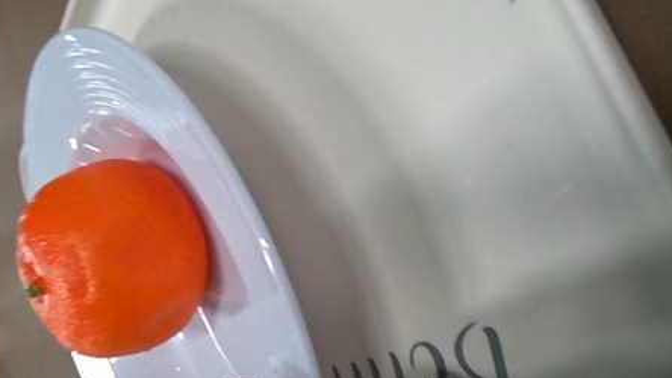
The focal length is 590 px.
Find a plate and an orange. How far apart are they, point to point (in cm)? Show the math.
Plate: at (103, 102), depth ≈ 20.7 cm
Orange: at (112, 248), depth ≈ 19.6 cm
Offset across the image ≈ 5.2 cm
Depth offset = 20.7 − 19.6 = 1.1 cm
Distance = √(offset across the image² + depth offset²) = √(5.2² + 1.1²) = 5.3 cm
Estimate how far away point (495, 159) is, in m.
0.132
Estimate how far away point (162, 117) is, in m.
0.178
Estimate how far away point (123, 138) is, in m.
0.219
